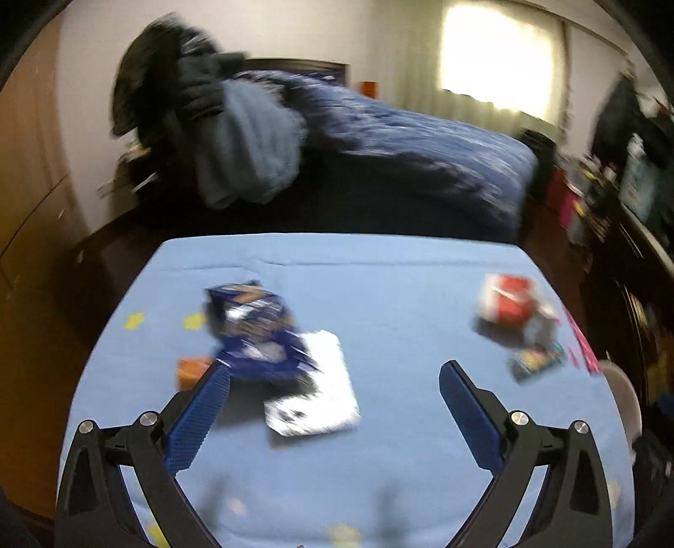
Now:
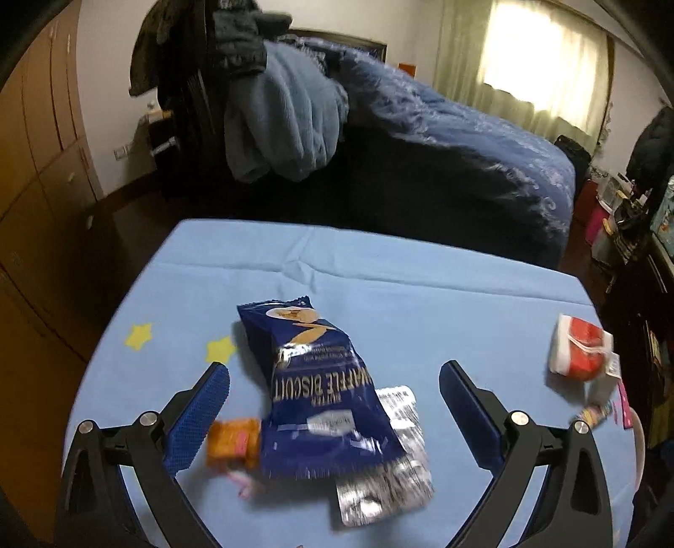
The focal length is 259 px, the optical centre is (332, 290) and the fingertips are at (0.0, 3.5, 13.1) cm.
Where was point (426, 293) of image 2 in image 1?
[356, 270]
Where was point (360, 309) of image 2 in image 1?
[298, 286]
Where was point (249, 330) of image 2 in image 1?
[215, 304]
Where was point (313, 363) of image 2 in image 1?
[254, 314]
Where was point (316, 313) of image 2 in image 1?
[261, 287]
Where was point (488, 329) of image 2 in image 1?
[411, 292]
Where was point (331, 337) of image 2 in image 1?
[268, 298]
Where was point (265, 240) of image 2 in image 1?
[226, 247]
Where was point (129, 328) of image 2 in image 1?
[125, 318]
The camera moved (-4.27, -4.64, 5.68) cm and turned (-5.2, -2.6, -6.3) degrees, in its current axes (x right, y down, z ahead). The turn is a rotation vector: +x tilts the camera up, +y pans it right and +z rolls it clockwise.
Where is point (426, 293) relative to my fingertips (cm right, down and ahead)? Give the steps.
In image 1: (356, 270)
Lens distortion: too large to triangulate
Depth: about 22.1 cm
Right of the camera: about 8.4 cm
Down from the camera: about 0.3 cm
From the fingertips = (right, down, depth) - fingertips = (8.4, 0.3, 22.1) - (0.0, 3.5, 13.1) = (8.4, -3.2, 9.0) cm
Would closing now pinch that exact spot? no
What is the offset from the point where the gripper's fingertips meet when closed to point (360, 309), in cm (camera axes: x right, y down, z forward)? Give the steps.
In image 1: (298, 286)
Lens distortion: small
Corrected for the turn = (298, 286) rotated by (5.2, 2.6, 6.3) degrees = (312, 259)
Parallax in y = 259 - 309 = -50 px
Pixels from centre = 259 - 290 = -31 px
Depth = (focal length * move down - pixels from centre * move ahead) / parallax = (259 * (-4.64) - (-31) * 5.68) / (-50) = (-1201.76 - (-176.08)) / (-50) = -1025.68 / (-50) = 20.5 cm
Right of the camera = (x - centre x) * depth / focal length = (360 - 332) * 20.5 / 259 = 2.2 cm
Down from the camera = (y - centre y) * depth / focal length = (309 - 290) * 20.5 / 259 = 1.5 cm
From the fingertips = (right, down, depth) - fingertips = (2.2, 1.5, 20.5) - (0.0, 3.5, 13.1) = (2.2, -2.0, 7.4) cm
Would closing now pinch that exact spot? no
